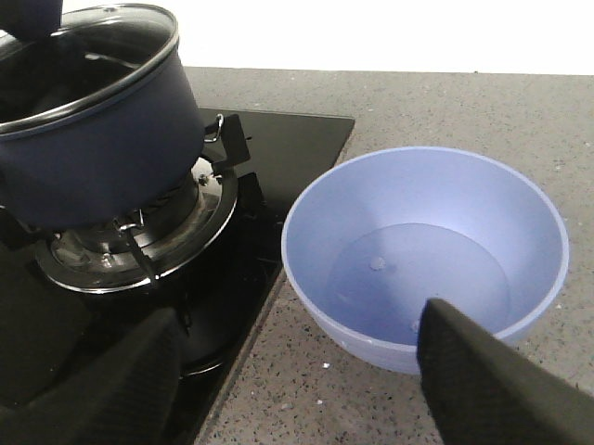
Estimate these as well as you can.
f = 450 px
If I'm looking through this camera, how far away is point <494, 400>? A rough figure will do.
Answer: 3 inches.
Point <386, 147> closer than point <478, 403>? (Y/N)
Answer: N.
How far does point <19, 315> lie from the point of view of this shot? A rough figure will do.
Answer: 13 inches.
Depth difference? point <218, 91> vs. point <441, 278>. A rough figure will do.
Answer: 10 inches.
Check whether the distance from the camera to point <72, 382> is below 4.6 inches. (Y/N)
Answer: Y.
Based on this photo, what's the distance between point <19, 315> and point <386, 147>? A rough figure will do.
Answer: 13 inches.
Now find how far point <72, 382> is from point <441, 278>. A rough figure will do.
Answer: 10 inches.
